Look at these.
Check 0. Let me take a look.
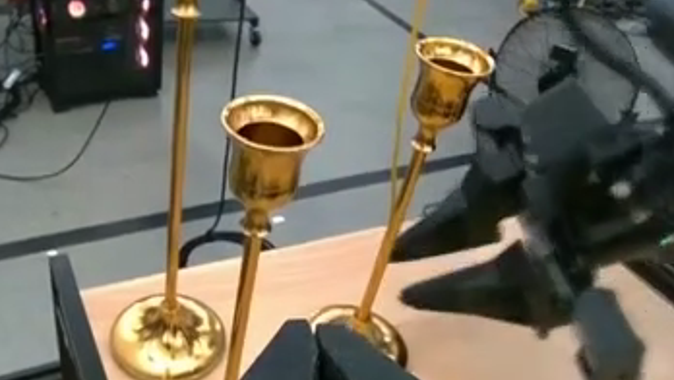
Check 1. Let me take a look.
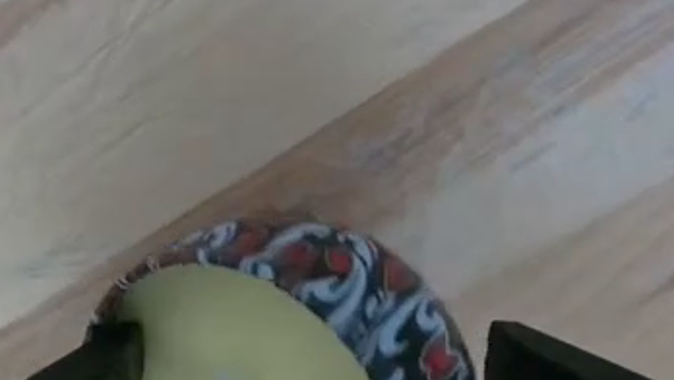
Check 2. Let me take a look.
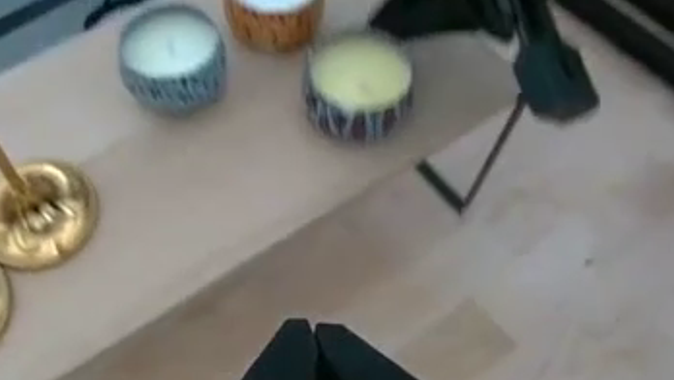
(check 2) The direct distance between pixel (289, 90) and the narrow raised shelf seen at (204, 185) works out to eight centimetres.
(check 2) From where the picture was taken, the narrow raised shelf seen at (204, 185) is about thirty-five centimetres away.
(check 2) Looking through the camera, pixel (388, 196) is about fifty-three centimetres away.
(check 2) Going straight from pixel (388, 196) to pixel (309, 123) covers seventeen centimetres.
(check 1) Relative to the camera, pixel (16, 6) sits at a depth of ten centimetres.
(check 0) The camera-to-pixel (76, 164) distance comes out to two hundred eight centimetres.
